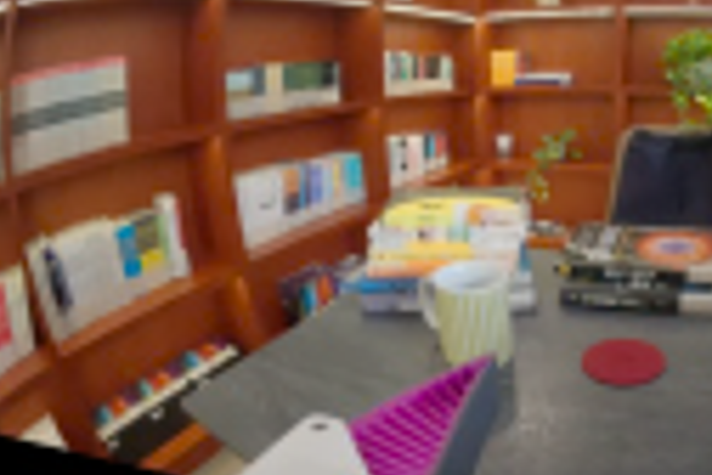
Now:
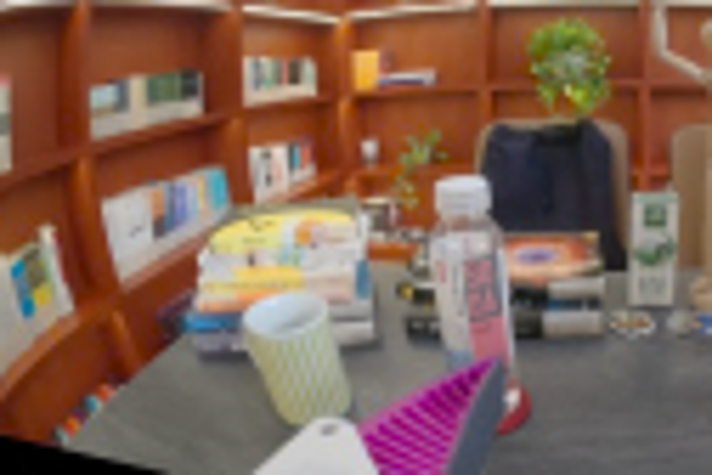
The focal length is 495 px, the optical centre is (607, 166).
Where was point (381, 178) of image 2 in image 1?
[515, 171]
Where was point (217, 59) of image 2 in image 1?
[357, 52]
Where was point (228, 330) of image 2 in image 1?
[397, 292]
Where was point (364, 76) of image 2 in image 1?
[501, 74]
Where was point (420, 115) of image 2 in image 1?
[556, 114]
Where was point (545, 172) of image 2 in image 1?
[679, 175]
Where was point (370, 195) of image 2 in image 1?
[501, 186]
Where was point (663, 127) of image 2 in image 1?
out of view
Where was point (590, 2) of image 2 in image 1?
out of view
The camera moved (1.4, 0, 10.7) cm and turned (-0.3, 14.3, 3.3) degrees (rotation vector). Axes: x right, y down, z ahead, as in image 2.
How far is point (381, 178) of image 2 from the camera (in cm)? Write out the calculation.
In image 1: (515, 171)
Lens distortion: too large to triangulate
Depth ≈ 265.6 cm
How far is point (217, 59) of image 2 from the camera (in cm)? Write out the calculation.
In image 1: (357, 52)
Lens distortion: too large to triangulate
Depth ≈ 145.4 cm
